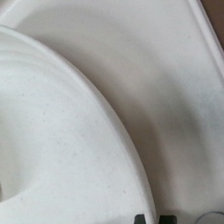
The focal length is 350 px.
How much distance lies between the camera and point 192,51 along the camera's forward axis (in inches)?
5.90

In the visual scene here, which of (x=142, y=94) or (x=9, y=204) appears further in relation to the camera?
(x=9, y=204)

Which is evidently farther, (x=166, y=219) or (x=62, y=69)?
(x=62, y=69)

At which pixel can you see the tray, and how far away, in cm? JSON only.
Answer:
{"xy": [178, 95], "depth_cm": 15.8}

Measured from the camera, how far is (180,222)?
16.7cm

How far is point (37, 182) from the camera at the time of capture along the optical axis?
8.27 inches

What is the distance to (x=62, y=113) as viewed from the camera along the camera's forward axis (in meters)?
0.187

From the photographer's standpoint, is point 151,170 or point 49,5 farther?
point 49,5

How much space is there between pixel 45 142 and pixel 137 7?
0.087 metres

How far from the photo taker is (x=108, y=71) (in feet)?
0.607

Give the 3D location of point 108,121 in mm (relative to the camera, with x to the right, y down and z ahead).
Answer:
(-1, 4, 153)

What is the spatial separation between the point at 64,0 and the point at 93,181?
0.325 feet

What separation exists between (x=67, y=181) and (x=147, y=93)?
0.218 ft

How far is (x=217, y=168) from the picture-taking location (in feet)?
0.488

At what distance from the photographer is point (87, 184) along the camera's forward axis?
18.7cm

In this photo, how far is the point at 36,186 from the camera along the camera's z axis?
21.1 centimetres

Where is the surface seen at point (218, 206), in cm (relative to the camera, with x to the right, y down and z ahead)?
(4.7, 4.2, 15.1)

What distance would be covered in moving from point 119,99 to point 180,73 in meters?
0.039
